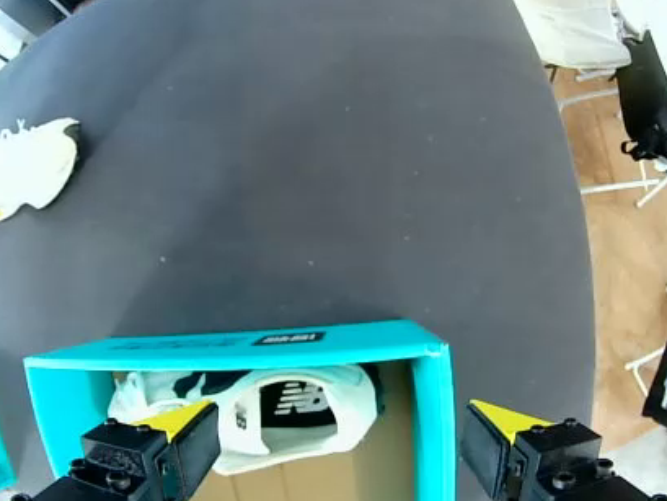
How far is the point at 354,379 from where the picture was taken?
25.1 cm

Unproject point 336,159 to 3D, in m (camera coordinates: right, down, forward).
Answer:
(0.003, -0.097, 0.357)

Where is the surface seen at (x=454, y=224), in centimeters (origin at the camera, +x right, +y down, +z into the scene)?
(12.5, -2.8, 34.3)

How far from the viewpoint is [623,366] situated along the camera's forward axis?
39.75 inches

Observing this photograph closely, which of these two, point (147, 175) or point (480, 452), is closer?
point (480, 452)

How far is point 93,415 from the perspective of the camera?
0.29 metres

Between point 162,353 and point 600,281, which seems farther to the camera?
point 600,281

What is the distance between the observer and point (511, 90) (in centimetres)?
35.4

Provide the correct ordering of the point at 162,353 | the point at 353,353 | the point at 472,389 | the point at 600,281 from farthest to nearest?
the point at 600,281 → the point at 472,389 → the point at 162,353 → the point at 353,353

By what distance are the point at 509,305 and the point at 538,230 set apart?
0.09 meters

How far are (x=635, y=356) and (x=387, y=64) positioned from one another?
1.54 m

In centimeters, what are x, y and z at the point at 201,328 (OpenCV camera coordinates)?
(-14.4, 8.3, 34.9)

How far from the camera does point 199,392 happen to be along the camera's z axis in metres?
0.26

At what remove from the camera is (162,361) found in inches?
8.24

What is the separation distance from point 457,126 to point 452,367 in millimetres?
263

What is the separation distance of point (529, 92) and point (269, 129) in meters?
0.32

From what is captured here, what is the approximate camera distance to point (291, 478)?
319 mm

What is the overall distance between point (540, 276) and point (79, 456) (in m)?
0.55

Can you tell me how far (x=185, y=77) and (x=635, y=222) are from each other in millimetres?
1642

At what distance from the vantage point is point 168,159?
0.37 metres

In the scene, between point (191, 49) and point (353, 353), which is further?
point (191, 49)

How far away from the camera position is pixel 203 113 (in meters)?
0.38

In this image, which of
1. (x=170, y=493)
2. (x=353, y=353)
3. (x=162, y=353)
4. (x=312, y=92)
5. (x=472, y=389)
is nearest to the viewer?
(x=170, y=493)
